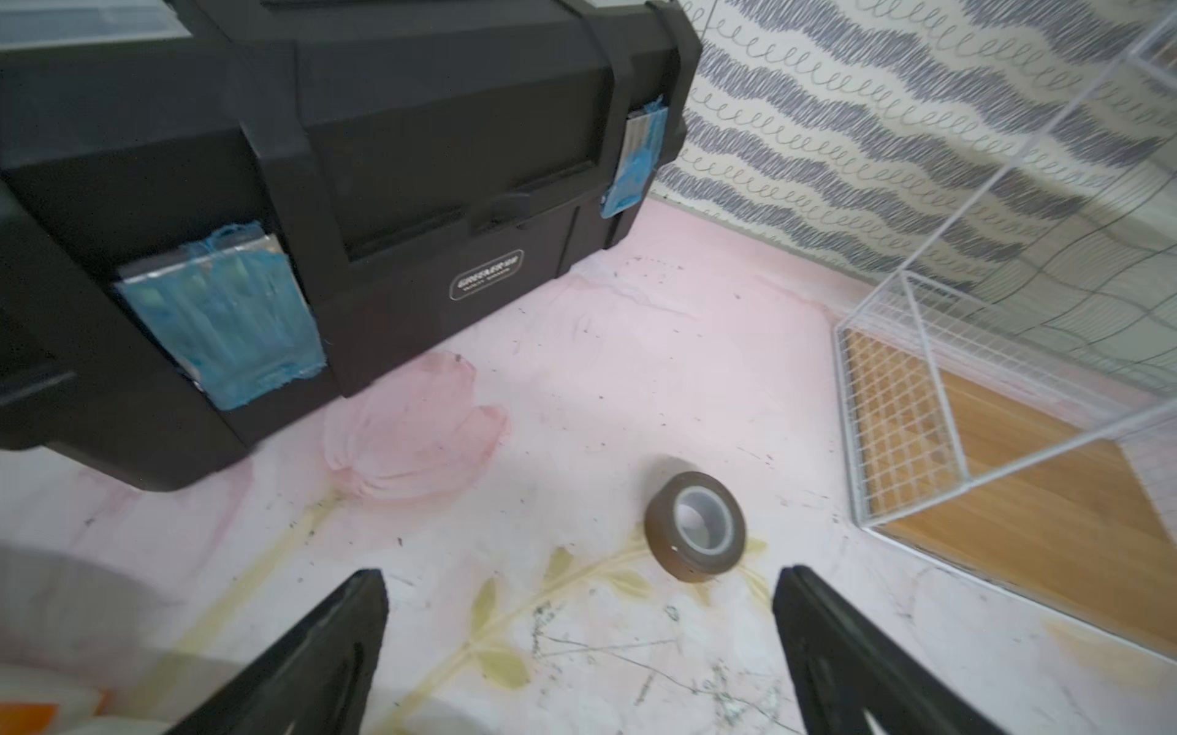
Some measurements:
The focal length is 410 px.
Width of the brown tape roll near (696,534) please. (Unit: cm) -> Approximately 6 centimetres.
